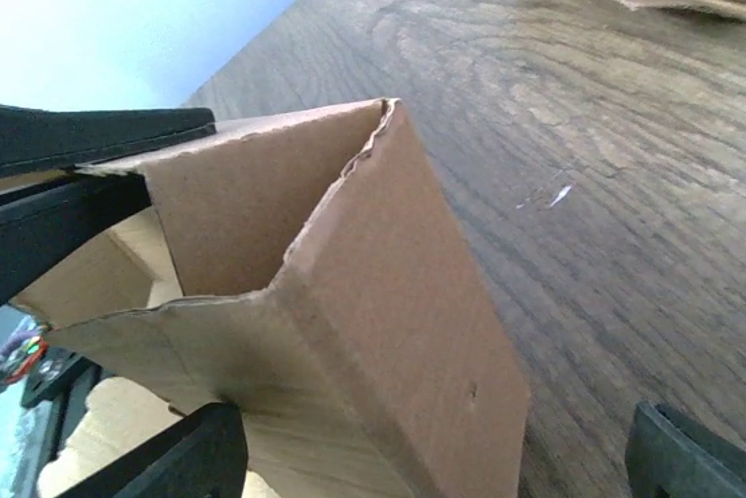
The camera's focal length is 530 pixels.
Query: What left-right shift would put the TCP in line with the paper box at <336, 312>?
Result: left: 1.5 centimeters
